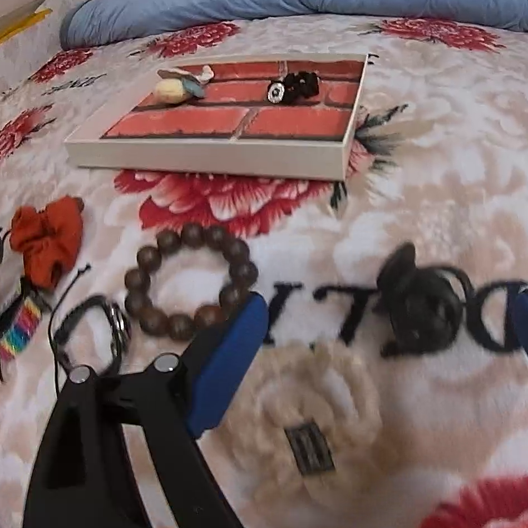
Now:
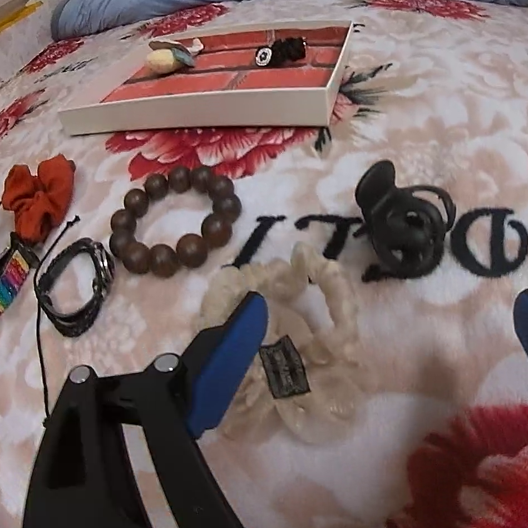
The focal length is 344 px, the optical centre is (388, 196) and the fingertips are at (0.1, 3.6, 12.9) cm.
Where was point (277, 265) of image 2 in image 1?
[299, 348]
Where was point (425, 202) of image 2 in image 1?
[444, 285]
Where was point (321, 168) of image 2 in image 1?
[337, 230]
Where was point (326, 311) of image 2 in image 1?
[350, 401]
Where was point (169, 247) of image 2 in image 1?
[187, 316]
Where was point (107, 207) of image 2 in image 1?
[119, 257]
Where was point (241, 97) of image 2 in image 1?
[253, 148]
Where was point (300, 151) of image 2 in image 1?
[315, 208]
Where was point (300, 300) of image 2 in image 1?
[324, 383]
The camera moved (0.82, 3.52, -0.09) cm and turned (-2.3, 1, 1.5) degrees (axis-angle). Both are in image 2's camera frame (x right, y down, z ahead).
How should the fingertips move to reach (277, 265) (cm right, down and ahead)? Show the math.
In image 1: (299, 348)
Lens distortion: too large to triangulate
Estimated depth ≈ 14.2 cm
Right of the camera ≈ -4.8 cm
Down from the camera ≈ 3.0 cm
Offset = (right, down, depth) - fingertips = (-4.8, 3.0, 14.2) - (0.1, 3.6, 12.9) = (-4.9, -0.6, 1.3) cm
Between the fingers? maybe
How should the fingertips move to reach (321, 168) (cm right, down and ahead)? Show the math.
In image 1: (337, 230)
Lens distortion: small
Corrected for the turn = (337, 230) rotated by (2.3, -1, -1.5) degrees = (332, 218)
Disparity in y = 218 - 168 = 50 px
Pixels from centre = 218 - 196 = 22 px
Depth = (focal length * move down - pixels from centre * move ahead) / disparity = (344 * 3.52 - 22 * (-0.09)) / 50 = (1210.88 - (-1.98)) / 50 = 1212.86 / 50 = 24.3 cm
Right of the camera = (x - centre x) * depth / focal length = (321 - 388) * 24.3 / 344 = -4.7 cm
Down from the camera = (y - centre y) * depth / focal length = (168 - 196) * 24.3 / 344 = -2.0 cm
Offset = (right, down, depth) - fingertips = (-4.7, -2.0, 24.3) - (0.1, 3.6, 12.9) = (-4.8, -5.6, 11.4) cm
Between the fingers? no
